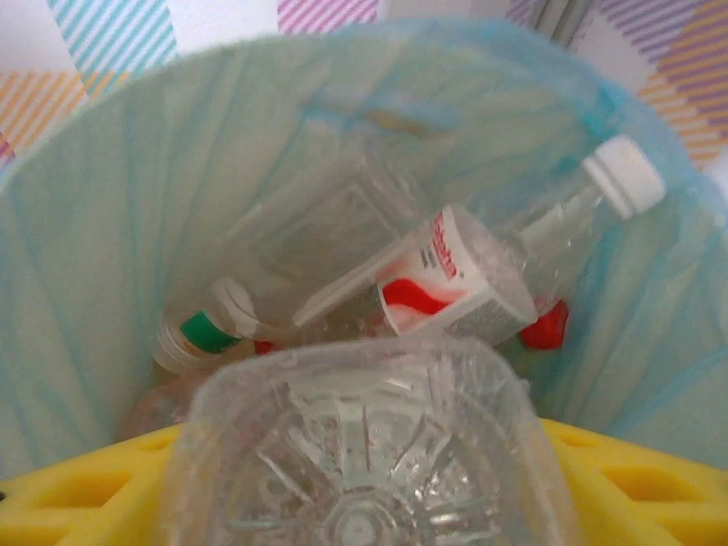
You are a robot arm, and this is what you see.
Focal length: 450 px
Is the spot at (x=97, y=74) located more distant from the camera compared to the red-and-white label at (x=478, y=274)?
yes
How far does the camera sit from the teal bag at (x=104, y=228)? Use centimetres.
~17.6 centimetres
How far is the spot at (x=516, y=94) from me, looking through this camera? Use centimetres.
~20.9 centimetres
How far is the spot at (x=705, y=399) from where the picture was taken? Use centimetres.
~15.2 centimetres
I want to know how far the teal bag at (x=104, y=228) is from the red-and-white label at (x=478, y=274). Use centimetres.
~15.2 centimetres
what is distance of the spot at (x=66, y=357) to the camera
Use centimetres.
~16.5 centimetres
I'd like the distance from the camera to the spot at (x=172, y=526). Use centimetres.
~7.0 centimetres
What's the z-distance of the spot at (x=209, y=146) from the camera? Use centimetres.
~21.4 centimetres
